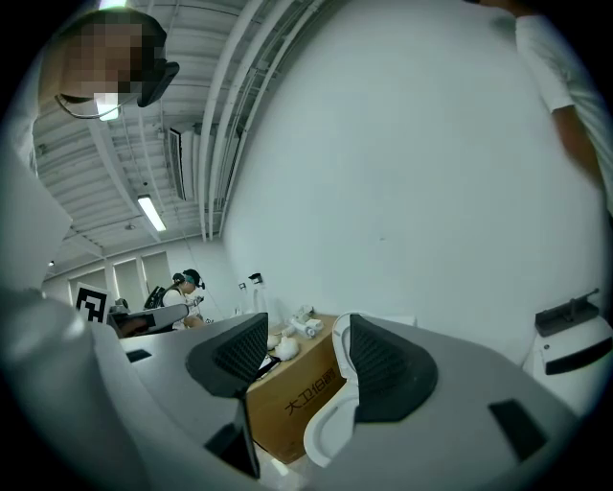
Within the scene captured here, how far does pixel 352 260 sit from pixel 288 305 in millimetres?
1007

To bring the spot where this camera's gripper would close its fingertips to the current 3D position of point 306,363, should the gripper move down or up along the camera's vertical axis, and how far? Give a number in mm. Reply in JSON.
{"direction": "down", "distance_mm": 541}

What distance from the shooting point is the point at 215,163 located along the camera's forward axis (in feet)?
4.84

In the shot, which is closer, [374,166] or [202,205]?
[374,166]

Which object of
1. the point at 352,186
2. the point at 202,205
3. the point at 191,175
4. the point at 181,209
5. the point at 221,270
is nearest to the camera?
the point at 352,186

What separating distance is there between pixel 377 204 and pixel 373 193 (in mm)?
57

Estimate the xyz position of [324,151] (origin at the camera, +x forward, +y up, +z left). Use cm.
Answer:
(74.0, 53.0, -9.9)

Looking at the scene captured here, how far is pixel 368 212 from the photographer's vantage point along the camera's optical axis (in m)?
0.64

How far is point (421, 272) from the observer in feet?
1.65

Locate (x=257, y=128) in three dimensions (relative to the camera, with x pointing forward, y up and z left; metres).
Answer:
(1.249, 1.241, 0.525)

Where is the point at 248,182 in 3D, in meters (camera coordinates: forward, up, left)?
(1.625, 0.764, 0.711)

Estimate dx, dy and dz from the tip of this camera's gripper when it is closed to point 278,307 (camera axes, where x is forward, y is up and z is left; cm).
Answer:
(160.5, -72.1, 34.9)

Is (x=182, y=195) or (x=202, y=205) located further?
(x=202, y=205)

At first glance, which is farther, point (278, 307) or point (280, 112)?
point (278, 307)

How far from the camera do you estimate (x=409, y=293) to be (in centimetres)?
55.3

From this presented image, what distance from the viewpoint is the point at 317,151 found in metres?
0.78

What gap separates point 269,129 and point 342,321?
5.087 ft

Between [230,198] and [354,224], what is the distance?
246.6cm

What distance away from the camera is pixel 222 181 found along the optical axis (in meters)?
2.00

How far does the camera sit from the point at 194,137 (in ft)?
3.59

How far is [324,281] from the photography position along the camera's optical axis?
0.97m

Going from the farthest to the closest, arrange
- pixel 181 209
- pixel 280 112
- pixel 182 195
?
1. pixel 181 209
2. pixel 182 195
3. pixel 280 112

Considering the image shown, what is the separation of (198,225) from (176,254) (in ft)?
3.39

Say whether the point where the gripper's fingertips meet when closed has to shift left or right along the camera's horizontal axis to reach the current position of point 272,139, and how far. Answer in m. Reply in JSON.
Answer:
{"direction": "left", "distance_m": 0.292}

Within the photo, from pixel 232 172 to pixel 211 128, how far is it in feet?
2.12

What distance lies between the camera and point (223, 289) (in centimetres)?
350.8

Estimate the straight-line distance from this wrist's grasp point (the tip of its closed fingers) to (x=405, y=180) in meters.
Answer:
0.63
